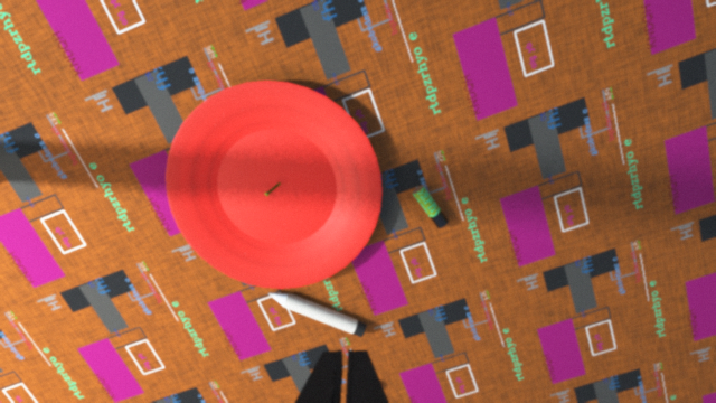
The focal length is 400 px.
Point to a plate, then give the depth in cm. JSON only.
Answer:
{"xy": [258, 157], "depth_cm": 41.7}

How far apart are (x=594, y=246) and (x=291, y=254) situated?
34.7 centimetres

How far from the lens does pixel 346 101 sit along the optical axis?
0.405 meters

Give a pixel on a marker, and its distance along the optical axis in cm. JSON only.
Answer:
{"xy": [320, 314], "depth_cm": 46.1}

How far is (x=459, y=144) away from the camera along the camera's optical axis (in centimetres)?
41.9

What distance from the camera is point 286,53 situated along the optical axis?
1.281 ft

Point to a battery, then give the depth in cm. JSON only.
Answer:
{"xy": [430, 207], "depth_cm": 42.5}

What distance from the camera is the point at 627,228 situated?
450mm

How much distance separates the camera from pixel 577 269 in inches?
18.28

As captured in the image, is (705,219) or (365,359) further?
(705,219)

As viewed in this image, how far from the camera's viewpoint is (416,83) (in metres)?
0.400

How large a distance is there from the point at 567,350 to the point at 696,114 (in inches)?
11.95

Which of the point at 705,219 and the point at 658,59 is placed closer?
the point at 658,59

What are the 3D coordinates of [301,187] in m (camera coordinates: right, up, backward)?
(-0.061, 0.015, -0.427)

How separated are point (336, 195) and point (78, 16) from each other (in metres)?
0.301

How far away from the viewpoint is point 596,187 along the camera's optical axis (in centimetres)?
43.5

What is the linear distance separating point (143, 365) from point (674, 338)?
664 mm

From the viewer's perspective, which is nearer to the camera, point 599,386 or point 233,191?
point 233,191

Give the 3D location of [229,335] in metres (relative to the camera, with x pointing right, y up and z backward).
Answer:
(-0.157, -0.164, -0.487)

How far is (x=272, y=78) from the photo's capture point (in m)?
0.398
